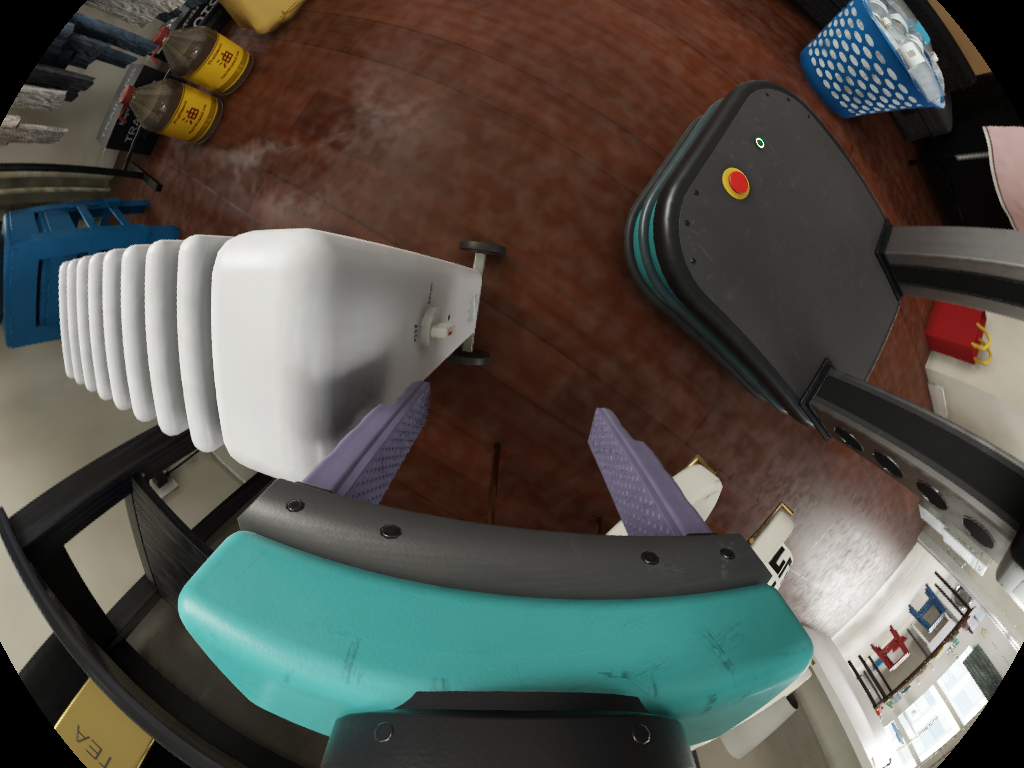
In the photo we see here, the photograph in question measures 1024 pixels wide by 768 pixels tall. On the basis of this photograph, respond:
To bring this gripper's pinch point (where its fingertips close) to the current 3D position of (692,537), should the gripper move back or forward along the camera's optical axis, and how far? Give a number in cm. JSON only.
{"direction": "back", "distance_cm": 13.1}

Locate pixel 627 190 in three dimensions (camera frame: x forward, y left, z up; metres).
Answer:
(0.605, -0.237, 0.397)

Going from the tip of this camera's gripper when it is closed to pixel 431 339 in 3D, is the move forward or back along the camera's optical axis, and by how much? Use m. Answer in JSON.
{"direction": "forward", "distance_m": 0.067}

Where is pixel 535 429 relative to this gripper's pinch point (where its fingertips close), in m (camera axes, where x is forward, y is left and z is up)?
(0.551, -0.052, -0.083)

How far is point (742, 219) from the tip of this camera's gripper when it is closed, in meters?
0.438

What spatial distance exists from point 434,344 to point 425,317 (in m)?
0.030

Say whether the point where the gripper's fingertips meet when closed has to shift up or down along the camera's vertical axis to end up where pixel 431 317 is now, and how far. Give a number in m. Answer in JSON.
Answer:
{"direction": "up", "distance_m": 0.071}

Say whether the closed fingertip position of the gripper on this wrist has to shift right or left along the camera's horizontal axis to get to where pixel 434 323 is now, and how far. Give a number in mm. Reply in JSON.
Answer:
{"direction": "left", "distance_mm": 63}

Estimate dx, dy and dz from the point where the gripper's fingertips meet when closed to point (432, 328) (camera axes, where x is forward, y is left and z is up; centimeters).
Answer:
(5.8, 6.3, 6.2)

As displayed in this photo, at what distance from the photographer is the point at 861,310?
0.386 metres

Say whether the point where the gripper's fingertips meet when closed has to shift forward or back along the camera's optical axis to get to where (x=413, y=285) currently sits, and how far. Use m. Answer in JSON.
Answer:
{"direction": "forward", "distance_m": 0.020}

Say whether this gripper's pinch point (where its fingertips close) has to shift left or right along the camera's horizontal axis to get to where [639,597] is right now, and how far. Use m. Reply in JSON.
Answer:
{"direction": "right", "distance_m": 0.027}

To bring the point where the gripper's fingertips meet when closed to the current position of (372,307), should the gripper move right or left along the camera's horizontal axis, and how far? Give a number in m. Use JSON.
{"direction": "left", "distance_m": 0.072}

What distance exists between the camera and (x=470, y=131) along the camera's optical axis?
58.0 cm

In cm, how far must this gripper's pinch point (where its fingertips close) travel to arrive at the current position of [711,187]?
42.1

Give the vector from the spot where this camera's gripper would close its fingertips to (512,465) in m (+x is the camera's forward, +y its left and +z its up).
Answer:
(0.579, -0.002, -0.171)

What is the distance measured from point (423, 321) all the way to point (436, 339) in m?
0.030

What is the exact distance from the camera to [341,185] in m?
0.616

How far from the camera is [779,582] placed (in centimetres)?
24.3

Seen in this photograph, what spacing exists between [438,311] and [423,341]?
0.030 meters
